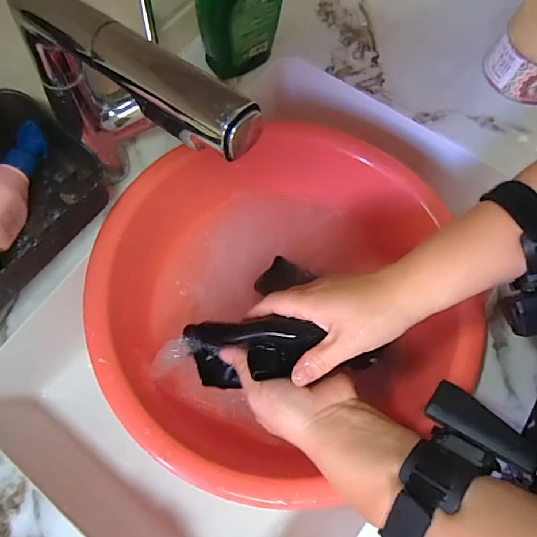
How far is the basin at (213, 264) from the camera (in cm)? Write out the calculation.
Endpoints: (82, 322), (487, 322)
Physical size ≈ 41.8 cm
Size in pixels = 487 − 82 = 405 px
Focal length ≈ 430 px
Distance from the camera = focal length × physical size / size in pixels = 430 × 41.8 / 405 = 44.4 cm
